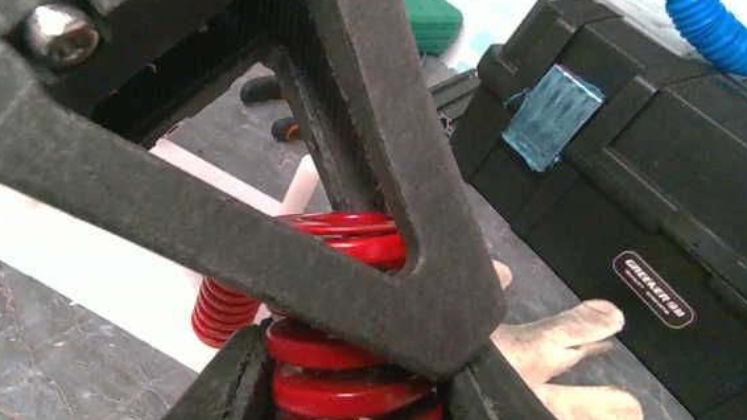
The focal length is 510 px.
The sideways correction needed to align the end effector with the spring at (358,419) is 0.2 centimetres to the right.
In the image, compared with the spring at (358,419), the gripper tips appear higher.
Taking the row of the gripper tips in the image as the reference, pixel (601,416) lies below it.
